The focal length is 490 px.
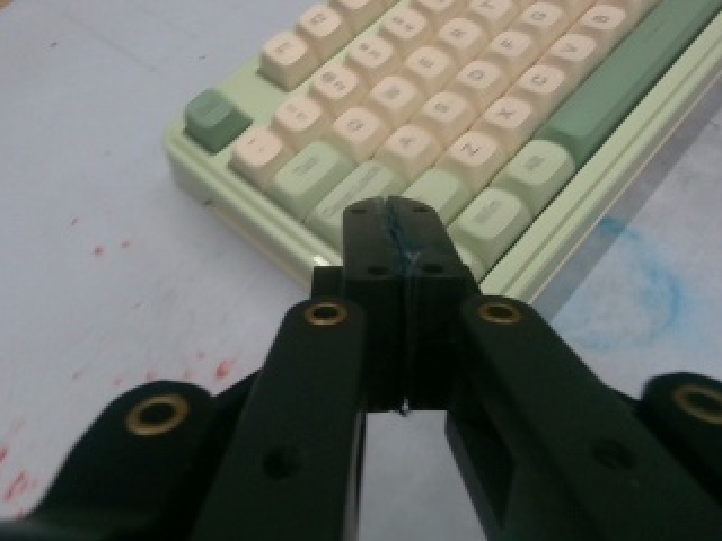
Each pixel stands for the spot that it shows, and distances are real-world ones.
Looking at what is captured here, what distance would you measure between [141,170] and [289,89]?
0.084m

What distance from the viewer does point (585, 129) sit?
154 millimetres

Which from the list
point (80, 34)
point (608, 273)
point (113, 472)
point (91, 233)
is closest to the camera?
point (113, 472)

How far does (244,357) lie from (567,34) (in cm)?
16.1

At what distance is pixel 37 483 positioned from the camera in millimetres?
156

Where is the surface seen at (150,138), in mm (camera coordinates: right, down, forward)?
(-100, -63, 230)

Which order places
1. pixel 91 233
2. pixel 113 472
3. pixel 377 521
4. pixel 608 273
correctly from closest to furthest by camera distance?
pixel 113 472
pixel 377 521
pixel 608 273
pixel 91 233

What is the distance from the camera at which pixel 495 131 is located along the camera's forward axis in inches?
6.24

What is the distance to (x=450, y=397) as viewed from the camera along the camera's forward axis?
8.9 centimetres

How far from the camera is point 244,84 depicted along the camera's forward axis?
0.190 metres

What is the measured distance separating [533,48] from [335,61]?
73 millimetres

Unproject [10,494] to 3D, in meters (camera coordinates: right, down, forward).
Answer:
(-0.113, 0.073, 0.156)

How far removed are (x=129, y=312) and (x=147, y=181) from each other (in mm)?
65

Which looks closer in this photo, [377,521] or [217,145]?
[377,521]

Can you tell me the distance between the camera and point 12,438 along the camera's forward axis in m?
0.165

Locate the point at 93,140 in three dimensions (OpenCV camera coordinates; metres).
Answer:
(-0.130, -0.063, 0.236)

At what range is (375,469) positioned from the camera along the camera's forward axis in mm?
142

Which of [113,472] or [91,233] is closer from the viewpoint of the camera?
[113,472]

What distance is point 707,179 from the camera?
0.557 feet

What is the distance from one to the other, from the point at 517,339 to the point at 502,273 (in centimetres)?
7.1

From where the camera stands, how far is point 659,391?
0.064 metres

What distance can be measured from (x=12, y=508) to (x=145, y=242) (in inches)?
3.98

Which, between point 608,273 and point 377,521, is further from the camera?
point 608,273
